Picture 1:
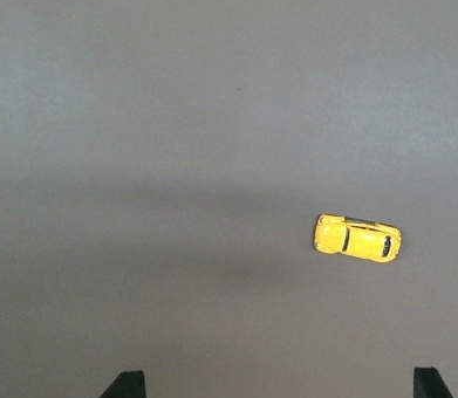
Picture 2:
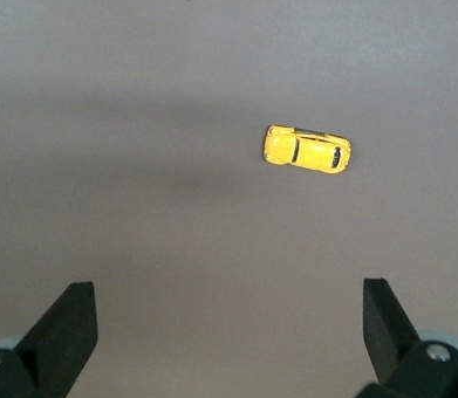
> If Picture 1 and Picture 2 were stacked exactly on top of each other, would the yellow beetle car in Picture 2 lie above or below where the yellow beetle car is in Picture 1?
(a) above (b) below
a
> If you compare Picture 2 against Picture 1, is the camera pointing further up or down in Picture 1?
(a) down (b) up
b
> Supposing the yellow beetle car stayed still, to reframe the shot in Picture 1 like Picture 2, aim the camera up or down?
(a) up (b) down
b
